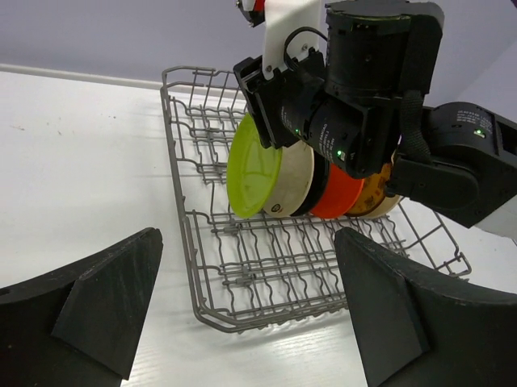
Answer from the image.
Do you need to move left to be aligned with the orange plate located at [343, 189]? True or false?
False
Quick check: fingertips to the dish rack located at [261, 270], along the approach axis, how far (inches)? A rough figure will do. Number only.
5
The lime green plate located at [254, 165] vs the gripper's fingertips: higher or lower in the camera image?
Higher
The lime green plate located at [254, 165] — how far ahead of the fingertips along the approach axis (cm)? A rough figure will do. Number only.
22
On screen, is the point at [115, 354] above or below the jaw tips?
Below
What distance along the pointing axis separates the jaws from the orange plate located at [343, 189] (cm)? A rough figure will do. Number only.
24
